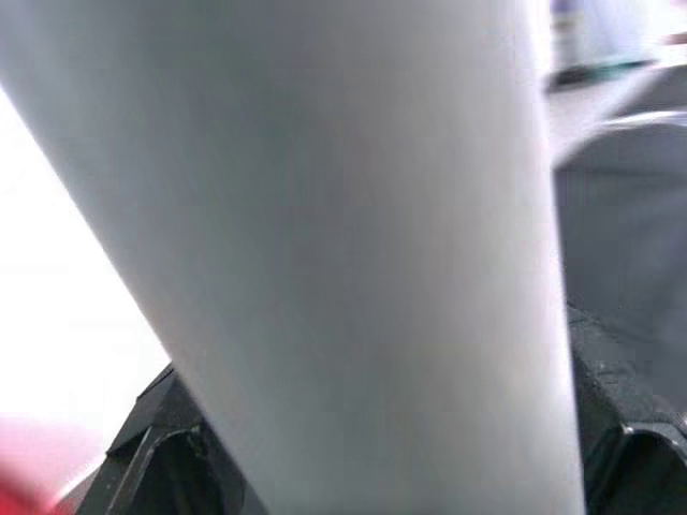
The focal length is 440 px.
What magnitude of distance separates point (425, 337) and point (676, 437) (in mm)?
37

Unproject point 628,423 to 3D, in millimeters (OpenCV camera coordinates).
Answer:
(37, 21, 55)

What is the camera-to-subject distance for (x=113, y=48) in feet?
0.109

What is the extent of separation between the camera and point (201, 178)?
1.47 inches

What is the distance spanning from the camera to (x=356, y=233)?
0.141 ft

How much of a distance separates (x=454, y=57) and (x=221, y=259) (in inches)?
1.08

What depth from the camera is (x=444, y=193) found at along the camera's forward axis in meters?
0.042

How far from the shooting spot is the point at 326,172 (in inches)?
1.68

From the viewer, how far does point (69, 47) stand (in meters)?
0.035

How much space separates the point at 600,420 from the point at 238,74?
0.204 ft

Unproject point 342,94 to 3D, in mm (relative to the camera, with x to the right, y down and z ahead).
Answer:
(0, -15, 40)

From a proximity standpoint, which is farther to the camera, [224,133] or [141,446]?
[141,446]

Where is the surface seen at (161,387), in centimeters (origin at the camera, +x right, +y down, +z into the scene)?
(-2.8, 2.1, 6.8)

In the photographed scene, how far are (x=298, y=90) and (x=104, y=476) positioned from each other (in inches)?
2.25

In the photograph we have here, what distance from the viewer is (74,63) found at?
0.035 metres

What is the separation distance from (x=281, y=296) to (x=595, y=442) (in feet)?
0.160

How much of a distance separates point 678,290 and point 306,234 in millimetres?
298

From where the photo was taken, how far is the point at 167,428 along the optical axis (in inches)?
2.42

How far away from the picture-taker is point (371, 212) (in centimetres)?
4.3
